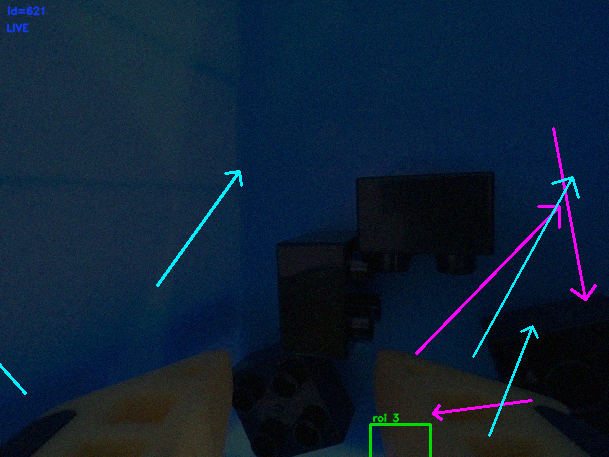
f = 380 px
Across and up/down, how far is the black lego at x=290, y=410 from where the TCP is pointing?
Left: 3 mm / down: 32 mm.
